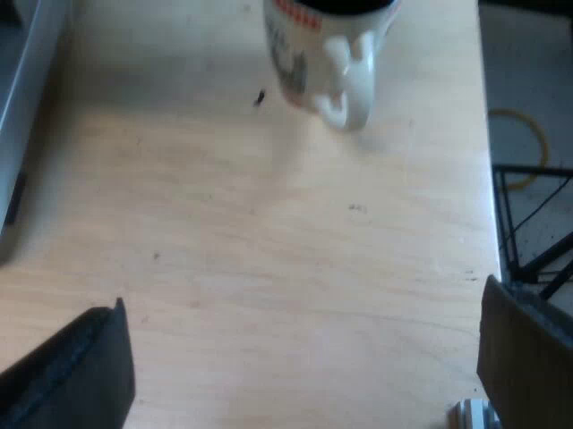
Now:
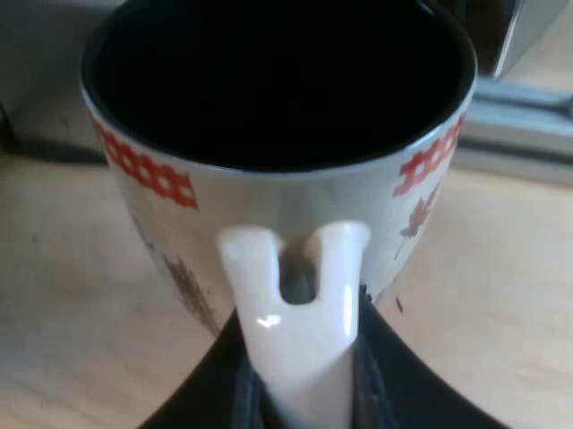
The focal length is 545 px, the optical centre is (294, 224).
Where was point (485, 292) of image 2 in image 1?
[385, 43]
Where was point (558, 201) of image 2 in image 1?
out of view
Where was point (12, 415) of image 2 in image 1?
[163, 129]
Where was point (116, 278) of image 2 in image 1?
[186, 58]
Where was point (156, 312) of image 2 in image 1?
[216, 73]
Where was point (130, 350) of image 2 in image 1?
[210, 93]
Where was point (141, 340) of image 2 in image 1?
[215, 88]
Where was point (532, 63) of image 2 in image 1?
out of view
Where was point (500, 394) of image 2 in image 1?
[395, 90]
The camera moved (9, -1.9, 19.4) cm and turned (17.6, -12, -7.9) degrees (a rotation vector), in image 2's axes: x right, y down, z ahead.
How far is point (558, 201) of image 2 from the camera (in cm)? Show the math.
In image 1: out of view, so can't triangulate
Estimated depth ~ 25.2 cm
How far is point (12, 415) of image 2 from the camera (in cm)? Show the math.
In image 1: (163, 129)
Lens distortion: small
Without the rotation = (163, 129) rotated by (-17.6, 12, 7.9) degrees = (283, 289)
Parallax in x = 283 - 12 = 271 px
Pixels from centre = 283 - 294 = -11 px
Depth = (focal length * move right - pixels from centre * move ahead) / parallax = (545 * 9 - (-11) * 19.4) / 271 = (4905 - (-213.4)) / 271 = 5118.4 / 271 = 18.9 cm
